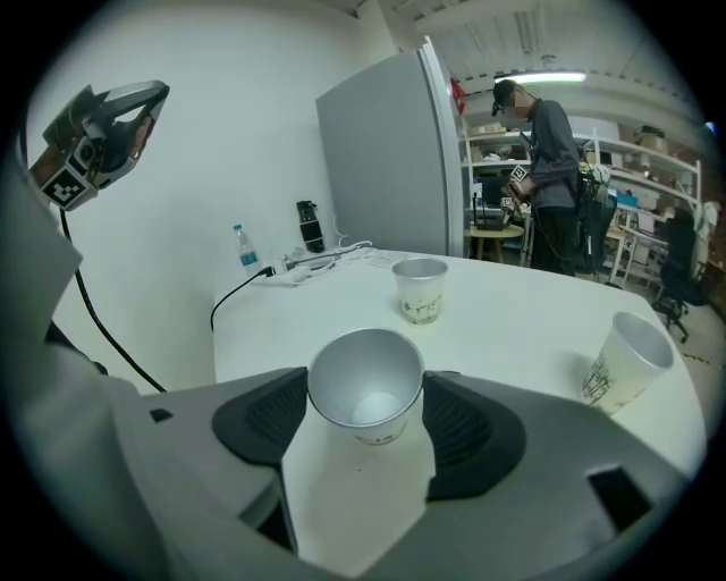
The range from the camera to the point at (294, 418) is 7.6 centimeters.
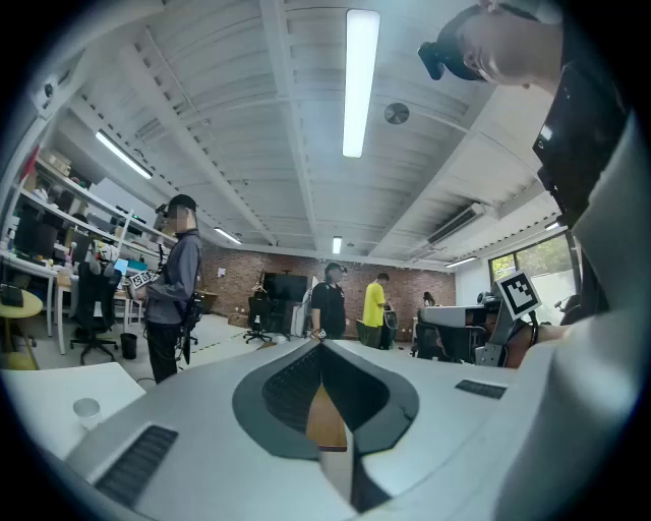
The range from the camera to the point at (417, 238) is 365.9 centimeters.
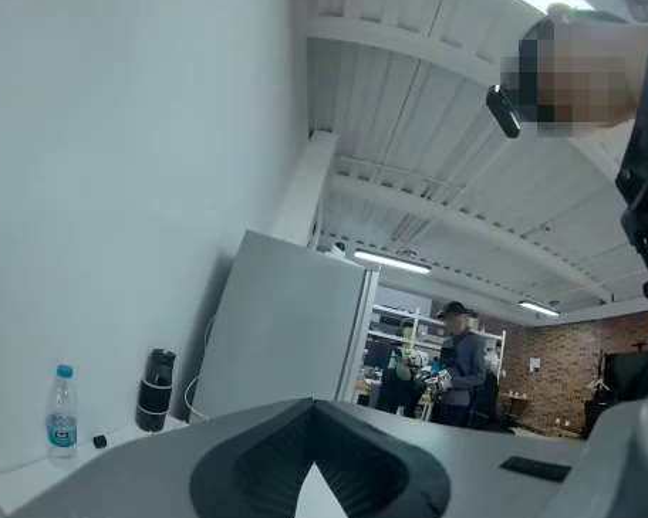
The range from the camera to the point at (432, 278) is 383.1 centimeters.
